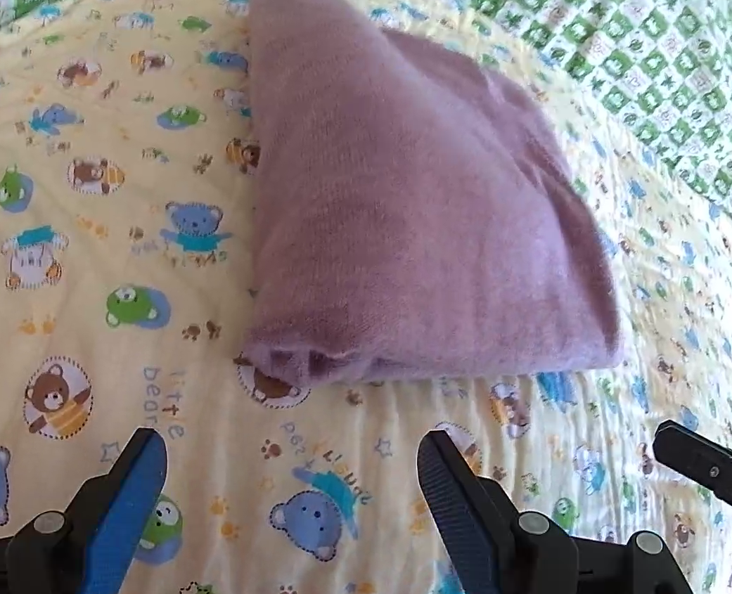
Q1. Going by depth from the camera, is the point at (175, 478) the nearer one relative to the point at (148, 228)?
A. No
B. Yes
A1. B

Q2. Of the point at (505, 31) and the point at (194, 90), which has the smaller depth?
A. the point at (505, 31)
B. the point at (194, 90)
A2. B

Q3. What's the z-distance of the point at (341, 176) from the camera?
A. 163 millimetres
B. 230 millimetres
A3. A

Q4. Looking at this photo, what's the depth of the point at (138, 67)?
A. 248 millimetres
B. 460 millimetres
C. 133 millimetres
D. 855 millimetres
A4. A

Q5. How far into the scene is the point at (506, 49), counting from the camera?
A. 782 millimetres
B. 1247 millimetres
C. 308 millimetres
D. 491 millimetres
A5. D

